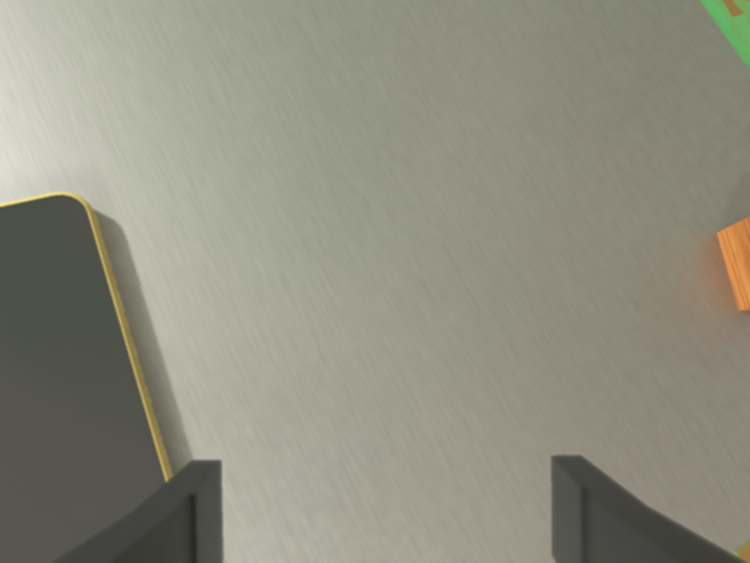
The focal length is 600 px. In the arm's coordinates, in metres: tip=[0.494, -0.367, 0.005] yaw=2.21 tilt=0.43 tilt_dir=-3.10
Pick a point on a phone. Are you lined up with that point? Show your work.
Phone: pixel (67, 385)
Where the gripper would land: (323, 498)
Gap right in the image ≈ -0.084 m
Gap up in the image ≈ 0.035 m
Image right, in the arm's axes = (cos(yaw), sin(yaw)) = (cos(2.21), sin(2.21)) = (-0.597, 0.803)
Image up, in the arm's axes = (-sin(yaw), cos(yaw)) = (-0.803, -0.597)
Move = gap right × image right + gap up × image up = -0.084 × (-0.597, 0.803) + 0.035 × (-0.803, -0.597) = (0.022, -0.088) m
New position = tip + move = (0.494, -0.367) + (0.022, -0.088) = (0.516, -0.455) m
Length of the move = √(0.022² + (-0.088)²) = 0.091 m
Lined up (within 0.02 m)? 0.091 ≥ 0.02, so no
